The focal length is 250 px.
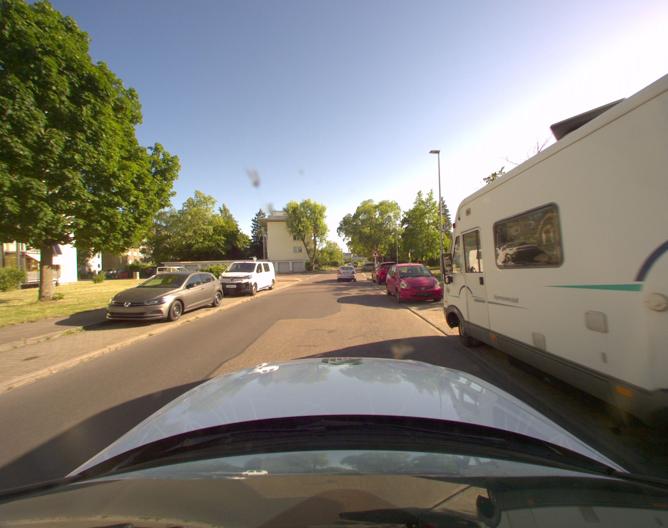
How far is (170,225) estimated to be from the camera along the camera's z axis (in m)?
51.7

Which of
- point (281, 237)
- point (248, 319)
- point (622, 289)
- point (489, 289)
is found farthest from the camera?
point (281, 237)

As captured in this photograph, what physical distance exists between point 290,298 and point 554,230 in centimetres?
1088

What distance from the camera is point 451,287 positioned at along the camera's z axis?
4763mm

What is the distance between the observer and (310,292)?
14.2 meters

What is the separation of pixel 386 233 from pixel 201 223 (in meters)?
45.0

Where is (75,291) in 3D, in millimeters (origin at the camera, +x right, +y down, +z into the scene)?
(-18508, 1990, 17601)

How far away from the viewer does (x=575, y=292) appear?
2218 millimetres

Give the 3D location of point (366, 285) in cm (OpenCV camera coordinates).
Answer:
(209, 167, 1871)

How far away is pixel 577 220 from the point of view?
7.05 ft

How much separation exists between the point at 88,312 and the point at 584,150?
1249cm

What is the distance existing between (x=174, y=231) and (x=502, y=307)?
7031cm

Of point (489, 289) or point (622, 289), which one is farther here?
point (489, 289)

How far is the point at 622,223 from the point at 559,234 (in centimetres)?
52

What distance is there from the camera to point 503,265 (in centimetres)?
337

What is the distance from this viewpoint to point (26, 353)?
197 inches

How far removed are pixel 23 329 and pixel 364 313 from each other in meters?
8.89

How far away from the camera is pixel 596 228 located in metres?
2.00

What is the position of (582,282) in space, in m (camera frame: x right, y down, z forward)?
(2.09, 0.17, 2.14)

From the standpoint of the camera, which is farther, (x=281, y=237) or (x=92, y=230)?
(x=281, y=237)

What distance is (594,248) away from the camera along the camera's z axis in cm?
202

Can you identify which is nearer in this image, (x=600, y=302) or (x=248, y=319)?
(x=600, y=302)

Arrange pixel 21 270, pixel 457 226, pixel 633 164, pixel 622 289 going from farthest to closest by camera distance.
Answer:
1. pixel 21 270
2. pixel 457 226
3. pixel 622 289
4. pixel 633 164
